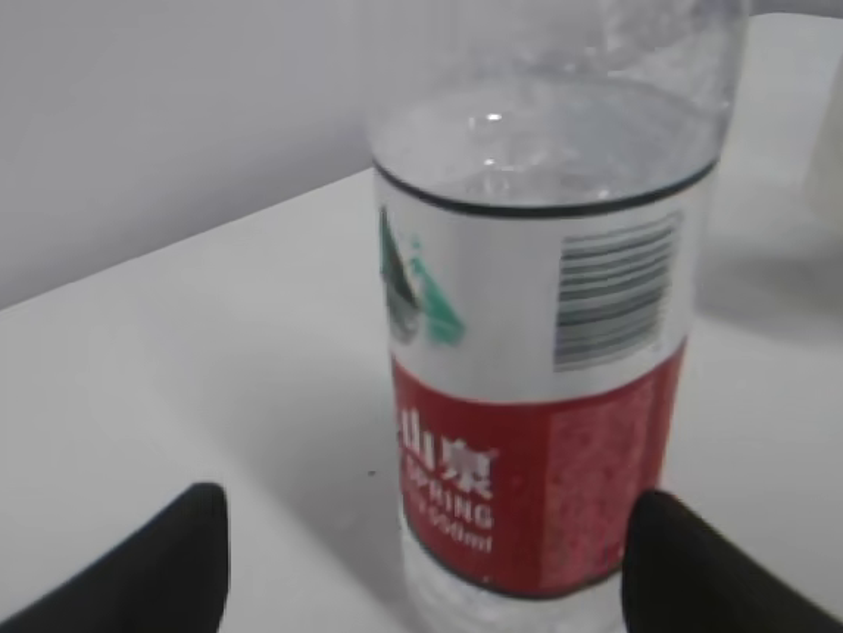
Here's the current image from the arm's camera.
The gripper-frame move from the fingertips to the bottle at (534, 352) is 1 cm to the right, 3 cm up and 1 cm back.
